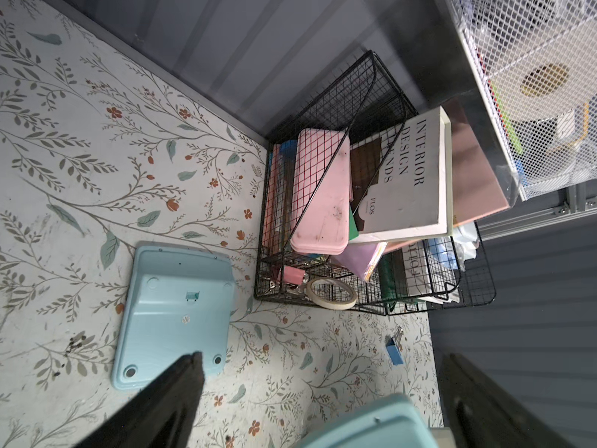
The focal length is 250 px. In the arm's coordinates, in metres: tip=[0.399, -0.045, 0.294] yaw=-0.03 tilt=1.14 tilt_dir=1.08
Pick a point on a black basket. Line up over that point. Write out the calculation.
Black basket: pixel (361, 106)
Where the gripper would land: (140, 365)
Gap right in the image ≈ 0.195 m
Gap up in the image ≈ 0.386 m
Image right, in the arm's axes = (cos(yaw), sin(yaw)) = (cos(-0.03), sin(-0.03)) = (1.000, -0.030)
Image up, in the arm's axes = (-sin(yaw), cos(yaw)) = (0.030, 1.000)
Move = gap right × image right + gap up × image up = 0.195 × (1.000, -0.030) + 0.386 × (0.030, 1.000) = (0.207, 0.380) m
New position = tip + move = (0.399, -0.045) + (0.207, 0.380) = (0.606, 0.335) m
Distance to move = √(0.207² + 0.380²) = 0.433 m
Lined up already (within 0.02 m)? 0.433 ≥ 0.02, so no
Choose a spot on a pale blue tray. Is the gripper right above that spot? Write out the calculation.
Pale blue tray: pixel (182, 285)
Where the gripper would land: (140, 365)
Gap right in the image ≈ 0.016 m
Gap up in the image ≈ 0.080 m
Image right, in the arm's axes = (cos(yaw), sin(yaw)) = (cos(-0.03), sin(-0.03)) = (1.000, -0.030)
Image up, in the arm's axes = (-sin(yaw), cos(yaw)) = (0.030, 1.000)
Move = gap right × image right + gap up × image up = 0.016 × (1.000, -0.030) + 0.080 × (0.030, 1.000) = (0.018, 0.080) m
New position = tip + move = (0.399, -0.045) + (0.018, 0.080) = (0.417, 0.035) m
Distance to move = √(0.018² + 0.080²) = 0.082 m
Lined up (within 0.02 m)? 0.082 ≥ 0.02, so no
